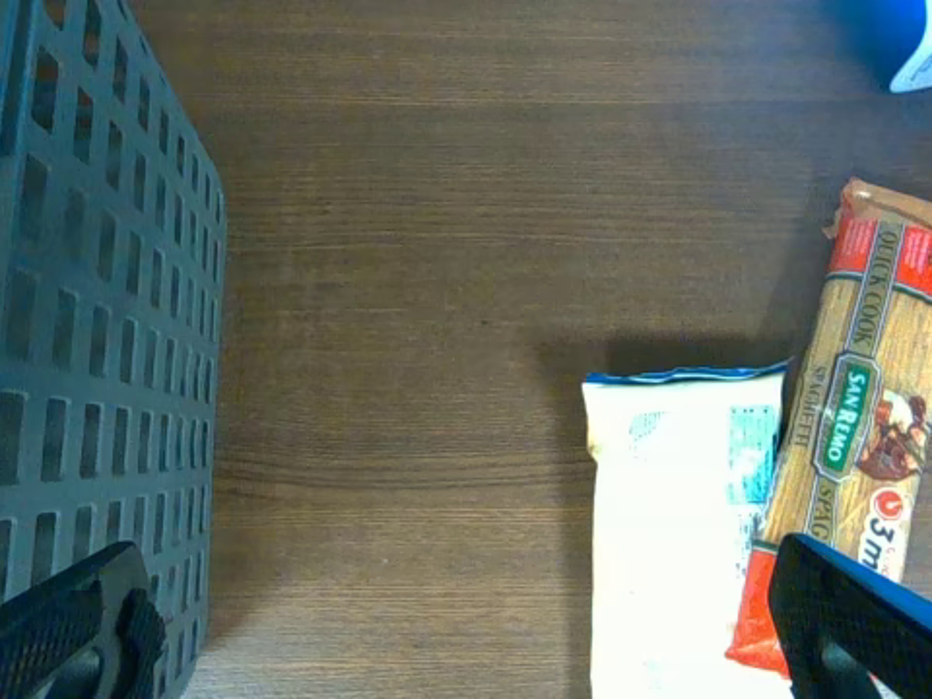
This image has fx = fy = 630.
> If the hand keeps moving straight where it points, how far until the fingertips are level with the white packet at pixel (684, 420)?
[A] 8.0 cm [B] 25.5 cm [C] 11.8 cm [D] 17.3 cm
B
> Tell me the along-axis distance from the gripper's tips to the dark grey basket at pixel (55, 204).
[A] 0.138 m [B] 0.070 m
A
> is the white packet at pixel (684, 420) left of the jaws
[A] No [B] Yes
A
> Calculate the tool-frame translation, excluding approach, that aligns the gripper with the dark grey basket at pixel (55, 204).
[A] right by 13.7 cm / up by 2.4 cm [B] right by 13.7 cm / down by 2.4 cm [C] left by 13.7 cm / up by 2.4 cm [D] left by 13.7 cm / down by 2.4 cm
C
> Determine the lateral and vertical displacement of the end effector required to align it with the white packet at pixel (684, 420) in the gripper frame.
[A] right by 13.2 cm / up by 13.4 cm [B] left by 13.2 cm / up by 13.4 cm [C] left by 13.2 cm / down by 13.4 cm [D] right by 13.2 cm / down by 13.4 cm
D
